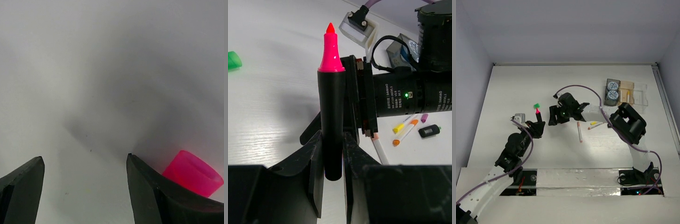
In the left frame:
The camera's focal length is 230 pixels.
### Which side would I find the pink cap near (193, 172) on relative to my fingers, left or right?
Right

